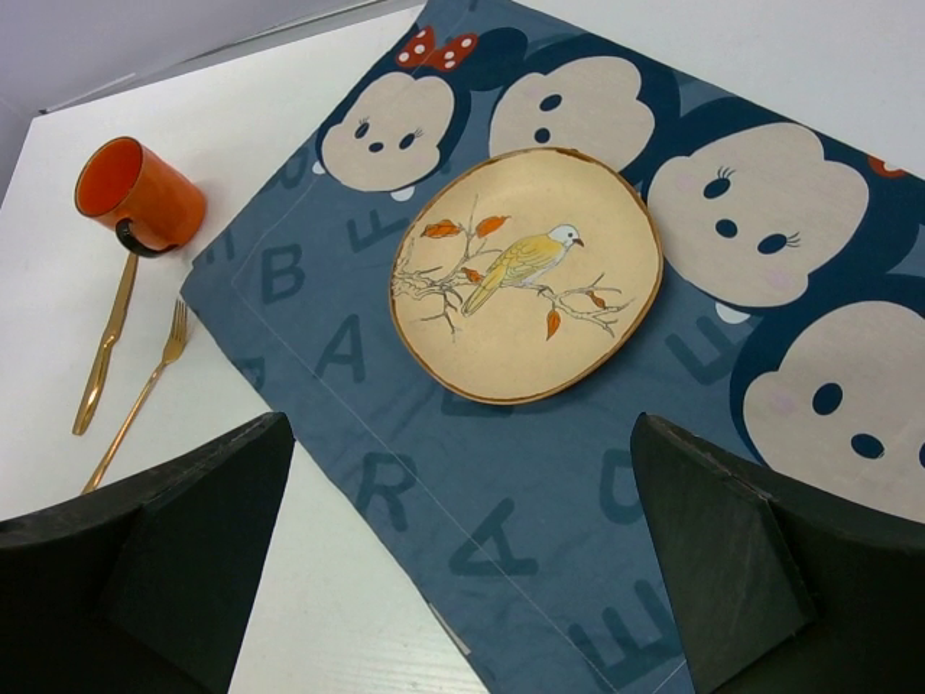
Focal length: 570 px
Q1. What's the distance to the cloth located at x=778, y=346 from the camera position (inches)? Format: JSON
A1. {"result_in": 13.8}

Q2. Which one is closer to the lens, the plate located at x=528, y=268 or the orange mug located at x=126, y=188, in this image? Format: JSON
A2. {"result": "plate"}

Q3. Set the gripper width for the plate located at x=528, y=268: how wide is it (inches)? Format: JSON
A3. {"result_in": 7.6}

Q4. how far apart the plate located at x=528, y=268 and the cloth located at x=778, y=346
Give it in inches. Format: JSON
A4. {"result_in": 6.8}

